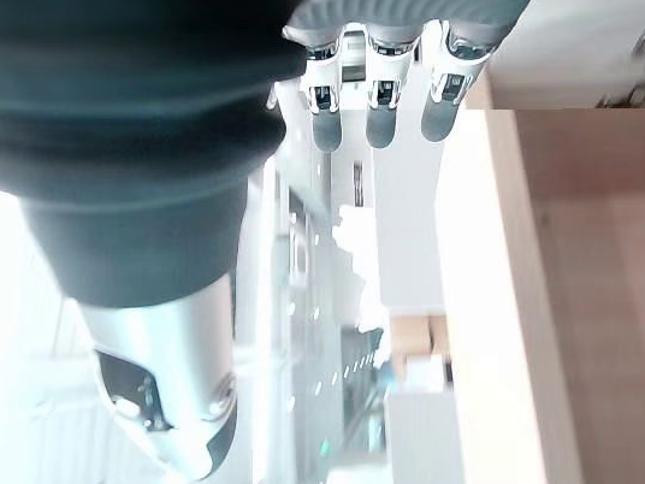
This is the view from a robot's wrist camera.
How far is the spot at (131, 147) from the spot at (524, 376) in millimeters? A rough figure will do. Format: JSON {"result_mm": 234}
What's the camera depth reading for the spot at (524, 376) in millimeters? A rough figure will do. Format: JSON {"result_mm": 221}
Compute the norm of the vector from the spot at (556, 389) to the spot at (238, 90). (Unit: millimeters) A rough figure will do. Format: JSON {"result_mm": 226}
Find which of the spot at (105, 211) and the spot at (556, 389) lies farther from the camera. Format: JSON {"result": "spot at (556, 389)"}
i need the depth for the spot at (25, 202)
(Unit: millimeters) A rough figure will do. Format: JSON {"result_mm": 67}
